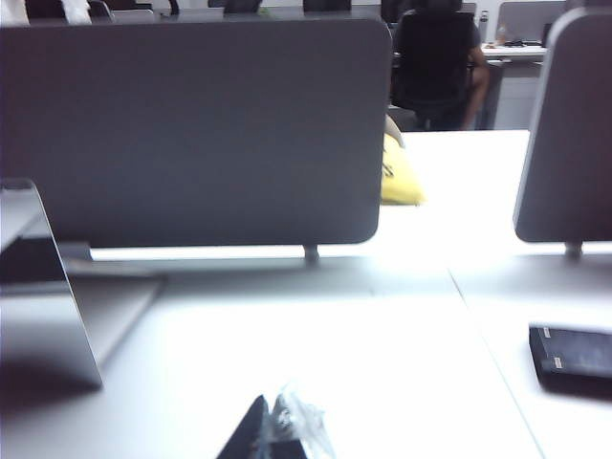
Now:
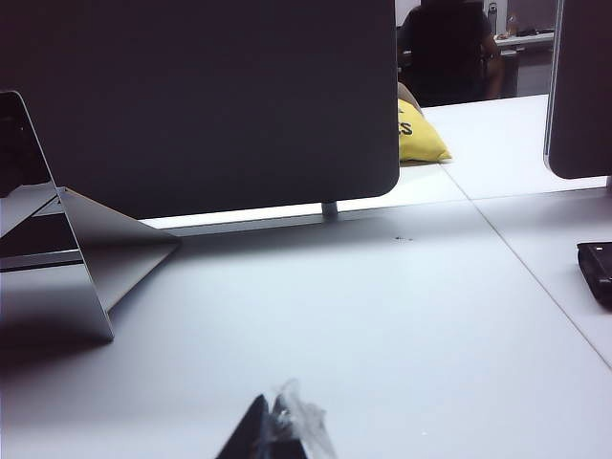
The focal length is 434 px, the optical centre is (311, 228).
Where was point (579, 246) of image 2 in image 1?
[531, 329]
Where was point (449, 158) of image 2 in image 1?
[425, 201]
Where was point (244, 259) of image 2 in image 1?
[227, 302]
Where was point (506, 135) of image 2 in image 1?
[481, 177]
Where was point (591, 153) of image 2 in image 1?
[553, 222]
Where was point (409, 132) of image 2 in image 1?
[391, 175]
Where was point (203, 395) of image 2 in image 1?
[186, 456]
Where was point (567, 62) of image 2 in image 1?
[540, 142]
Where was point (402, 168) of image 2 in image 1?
[381, 207]
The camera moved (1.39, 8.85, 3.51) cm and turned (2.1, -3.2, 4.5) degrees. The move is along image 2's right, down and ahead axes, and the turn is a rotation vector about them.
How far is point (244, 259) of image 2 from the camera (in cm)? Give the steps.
In image 1: (227, 302)
Lens distortion: small
Without the rotation = (227, 302) rotated by (-2.1, 3.2, -4.5) degrees = (258, 323)
Parallax in y = 323 - 259 = 64 px
Pixels from centre = 323 - 228 = 95 px
Depth = (focal length * move down - pixels from centre * move ahead) / parallax = (434 * 8.85 - 95 * 3.51) / 64 = (3840.9 - 333.45) / 64 = 3507.45 / 64 = 54.8 cm
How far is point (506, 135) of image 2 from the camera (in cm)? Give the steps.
In image 1: (481, 177)
Lens distortion: small
Without the rotation = (481, 177) rotated by (-2.1, 3.2, -4.5) degrees = (505, 178)
Parallax in y = 178 - 135 = 43 px
Pixels from centre = 178 - 228 = -50 px
Depth = (focal length * move down - pixels from centre * move ahead) / parallax = (434 * 8.85 - (-50) * 3.51) / 43 = (3840.9 - (-175.5)) / 43 = 4016.4 / 43 = 93.4 cm
